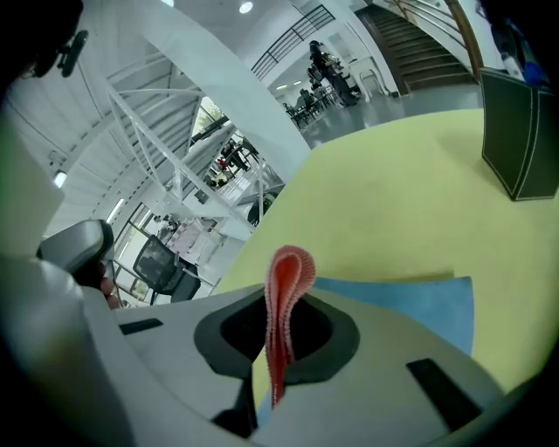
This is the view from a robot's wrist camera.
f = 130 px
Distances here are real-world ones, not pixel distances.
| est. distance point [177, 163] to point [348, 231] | 839 mm |
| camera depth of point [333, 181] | 238 mm |
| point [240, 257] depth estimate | 268 mm |
